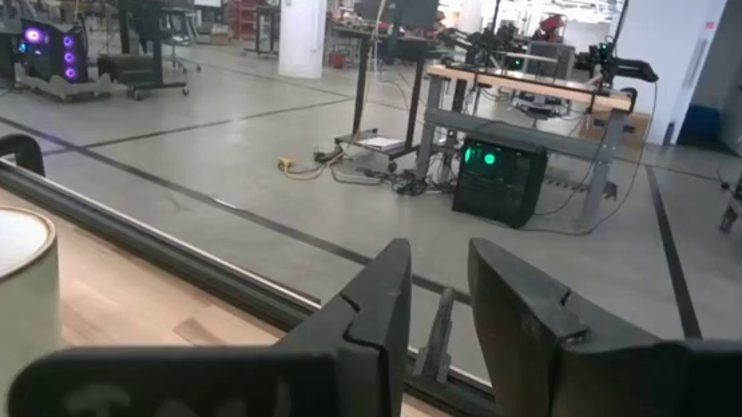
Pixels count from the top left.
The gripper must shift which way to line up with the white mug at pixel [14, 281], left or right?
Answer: From the hand's current position, the white mug at pixel [14, 281] is to the left.
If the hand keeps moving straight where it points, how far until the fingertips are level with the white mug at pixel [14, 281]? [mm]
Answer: Depth-wise, along the approach, the white mug at pixel [14, 281] lies in front of the fingers by 64 millimeters.
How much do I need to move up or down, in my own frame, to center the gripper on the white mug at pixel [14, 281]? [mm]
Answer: For the arm to point straight at the white mug at pixel [14, 281], its up/down shift in the gripper's own frame is 52 millimeters down.
